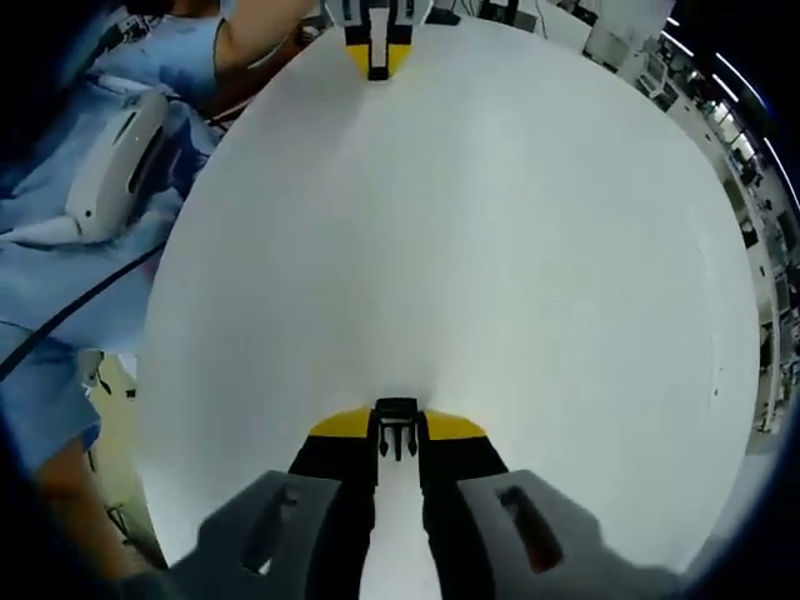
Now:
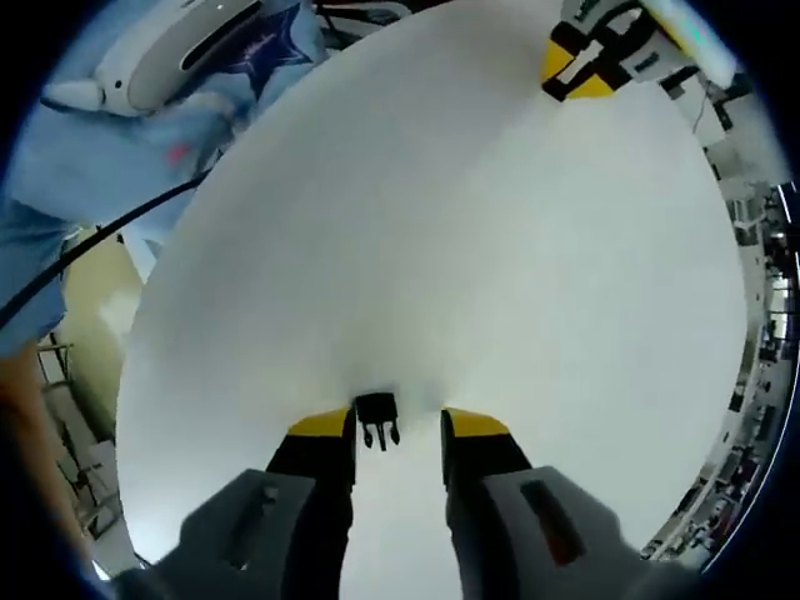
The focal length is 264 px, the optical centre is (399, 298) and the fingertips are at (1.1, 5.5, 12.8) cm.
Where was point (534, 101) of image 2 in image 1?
[366, 92]
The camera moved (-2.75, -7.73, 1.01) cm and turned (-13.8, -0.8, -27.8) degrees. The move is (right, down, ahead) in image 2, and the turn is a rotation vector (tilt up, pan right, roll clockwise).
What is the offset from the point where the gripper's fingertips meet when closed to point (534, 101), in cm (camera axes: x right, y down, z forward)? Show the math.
Match in image 1: (366, 92)
Lens distortion: too large to triangulate
Estimated depth ≈ 13.3 cm
Right of the camera ≈ 9.8 cm
Down from the camera ≈ -14.4 cm
Offset = (right, down, depth) − fingertips = (9.8, -14.4, 13.3) − (1.1, 5.5, 12.8) = (8.7, -19.9, 0.5) cm
Between the fingers? no
